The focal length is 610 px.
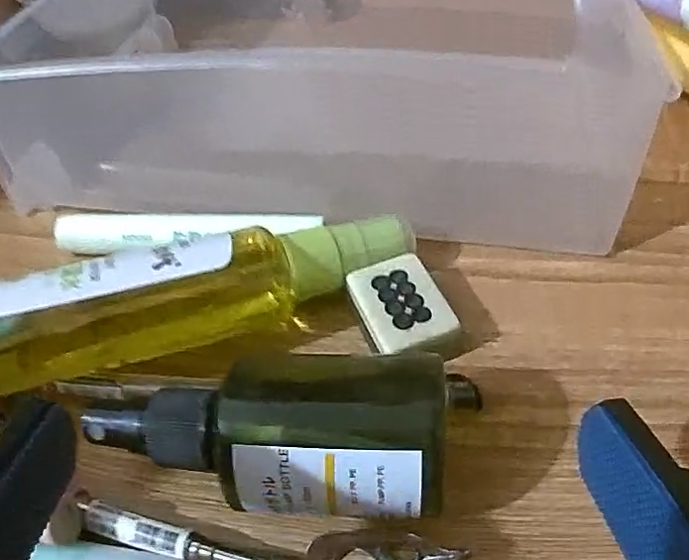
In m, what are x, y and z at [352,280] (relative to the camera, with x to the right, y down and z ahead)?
(0.002, 0.000, 0.192)

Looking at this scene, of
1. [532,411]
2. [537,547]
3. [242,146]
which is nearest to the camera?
[537,547]

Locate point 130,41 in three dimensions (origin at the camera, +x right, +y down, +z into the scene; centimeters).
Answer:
(-12.0, -13.3, 31.0)

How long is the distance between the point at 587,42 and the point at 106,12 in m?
0.248

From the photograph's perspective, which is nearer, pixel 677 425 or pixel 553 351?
pixel 677 425

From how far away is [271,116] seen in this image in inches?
7.40

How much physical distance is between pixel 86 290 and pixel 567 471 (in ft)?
0.472

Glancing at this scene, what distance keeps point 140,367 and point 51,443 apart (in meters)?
0.095

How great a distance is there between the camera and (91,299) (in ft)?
0.528

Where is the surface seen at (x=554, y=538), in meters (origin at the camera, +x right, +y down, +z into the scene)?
(0.056, 0.069, 0.146)

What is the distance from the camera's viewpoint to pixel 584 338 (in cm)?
18.9

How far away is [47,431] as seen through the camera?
0.097 metres

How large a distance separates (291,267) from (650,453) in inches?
4.81

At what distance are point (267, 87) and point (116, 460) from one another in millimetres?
122

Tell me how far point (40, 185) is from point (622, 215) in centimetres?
22.9

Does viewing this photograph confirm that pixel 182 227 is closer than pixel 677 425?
No

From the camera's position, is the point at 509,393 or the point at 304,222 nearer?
the point at 509,393

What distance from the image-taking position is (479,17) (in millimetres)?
306

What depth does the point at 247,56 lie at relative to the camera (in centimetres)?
17.4

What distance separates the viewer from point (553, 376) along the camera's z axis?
0.180 metres

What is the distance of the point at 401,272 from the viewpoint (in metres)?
0.192

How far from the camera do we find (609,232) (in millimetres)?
201

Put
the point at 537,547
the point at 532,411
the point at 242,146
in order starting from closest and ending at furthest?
the point at 537,547
the point at 532,411
the point at 242,146
